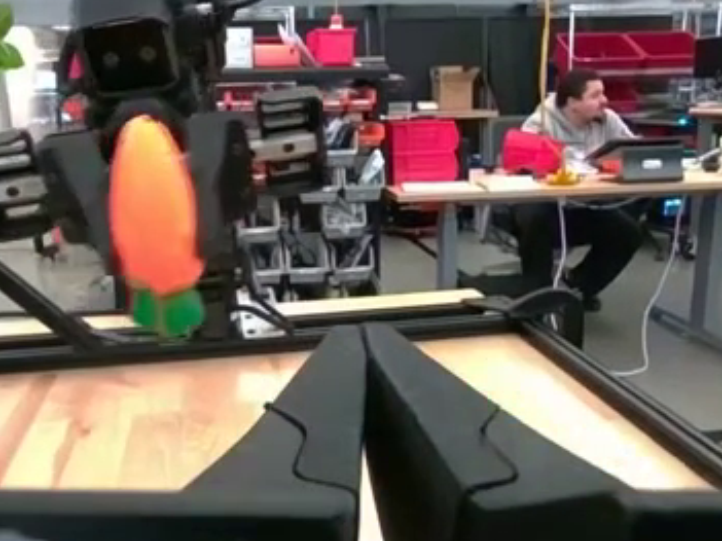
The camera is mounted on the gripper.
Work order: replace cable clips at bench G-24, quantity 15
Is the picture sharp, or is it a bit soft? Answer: A bit soft and blurry
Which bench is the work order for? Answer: Bench G-24
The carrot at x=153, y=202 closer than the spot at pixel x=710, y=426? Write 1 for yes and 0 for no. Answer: 1
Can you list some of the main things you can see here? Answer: I can see a toy-like carrot, black robot arms and grippers, a wooden tabletop, red bins, desks and a seated person.
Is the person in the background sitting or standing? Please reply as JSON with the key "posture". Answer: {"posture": "sitting"}
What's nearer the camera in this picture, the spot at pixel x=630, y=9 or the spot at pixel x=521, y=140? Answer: The spot at pixel x=521, y=140.
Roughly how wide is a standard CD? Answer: A standard CD is about 12 centimetres across.
